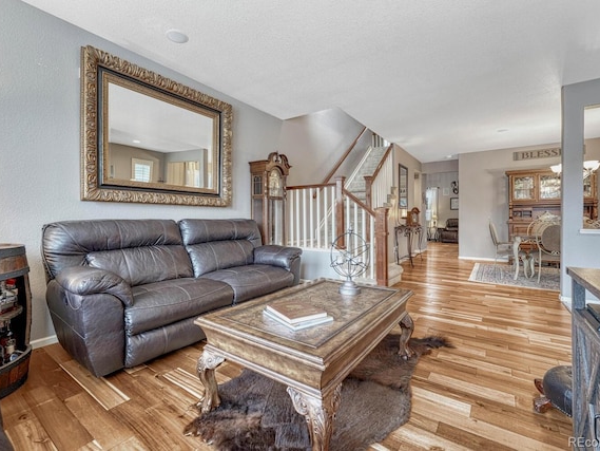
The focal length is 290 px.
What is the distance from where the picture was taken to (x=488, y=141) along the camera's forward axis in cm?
575

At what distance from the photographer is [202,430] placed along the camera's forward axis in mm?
1323

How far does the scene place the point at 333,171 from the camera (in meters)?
6.40

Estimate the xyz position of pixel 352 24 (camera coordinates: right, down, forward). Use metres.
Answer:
(0.41, -1.57, 2.29)

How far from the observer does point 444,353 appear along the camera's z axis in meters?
2.10

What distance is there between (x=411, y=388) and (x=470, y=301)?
2.18 meters

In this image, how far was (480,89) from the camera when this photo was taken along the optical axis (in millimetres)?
3420

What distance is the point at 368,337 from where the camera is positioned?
1.42 m

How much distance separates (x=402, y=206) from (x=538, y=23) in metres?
4.77

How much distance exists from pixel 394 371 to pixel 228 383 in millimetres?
1026

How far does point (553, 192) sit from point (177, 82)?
6.94 metres

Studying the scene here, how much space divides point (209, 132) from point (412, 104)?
2658 millimetres

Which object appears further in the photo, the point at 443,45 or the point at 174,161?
the point at 174,161

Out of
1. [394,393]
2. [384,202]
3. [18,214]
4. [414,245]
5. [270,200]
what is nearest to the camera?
[394,393]

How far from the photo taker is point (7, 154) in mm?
2056

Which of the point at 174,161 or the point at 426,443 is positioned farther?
the point at 174,161

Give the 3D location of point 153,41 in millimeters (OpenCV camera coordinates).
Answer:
(-1276, -1598, 2533)

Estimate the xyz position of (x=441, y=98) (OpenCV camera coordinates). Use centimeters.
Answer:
(179, -161, 371)

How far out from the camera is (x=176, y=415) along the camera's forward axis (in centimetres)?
144

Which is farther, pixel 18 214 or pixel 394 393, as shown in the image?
pixel 18 214

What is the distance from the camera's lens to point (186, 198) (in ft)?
10.4

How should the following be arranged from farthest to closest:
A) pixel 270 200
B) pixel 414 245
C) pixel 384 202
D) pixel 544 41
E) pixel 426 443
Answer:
pixel 414 245 > pixel 384 202 > pixel 270 200 > pixel 544 41 > pixel 426 443

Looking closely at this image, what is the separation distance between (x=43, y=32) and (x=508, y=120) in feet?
18.6
